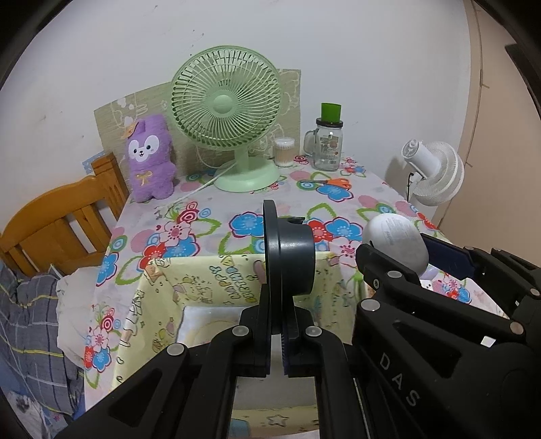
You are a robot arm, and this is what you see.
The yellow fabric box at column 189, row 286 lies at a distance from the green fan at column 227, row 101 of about 29.2 cm.
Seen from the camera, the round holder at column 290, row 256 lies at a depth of 8.6 cm.
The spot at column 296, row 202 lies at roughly 42.9 cm from the camera.
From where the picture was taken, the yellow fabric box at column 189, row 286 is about 21.5 cm away.
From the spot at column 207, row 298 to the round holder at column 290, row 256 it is 17.6 cm.
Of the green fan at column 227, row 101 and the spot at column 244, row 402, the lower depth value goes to the spot at column 244, row 402.
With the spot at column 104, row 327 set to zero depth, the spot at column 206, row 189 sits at 26.8 cm.
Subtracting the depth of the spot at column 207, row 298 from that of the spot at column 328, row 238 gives 12.0 cm.
